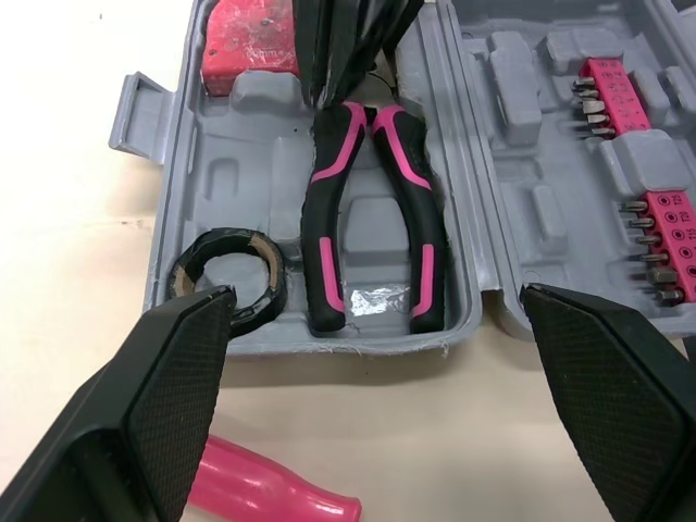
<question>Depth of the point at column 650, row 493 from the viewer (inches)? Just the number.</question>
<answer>2.4</answer>
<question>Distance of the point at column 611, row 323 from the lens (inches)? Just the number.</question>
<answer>2.8</answer>
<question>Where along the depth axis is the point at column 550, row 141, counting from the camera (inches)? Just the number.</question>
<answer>7.7</answer>
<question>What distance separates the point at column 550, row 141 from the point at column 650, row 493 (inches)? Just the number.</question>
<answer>6.6</answer>
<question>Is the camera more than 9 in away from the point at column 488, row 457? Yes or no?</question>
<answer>no</answer>
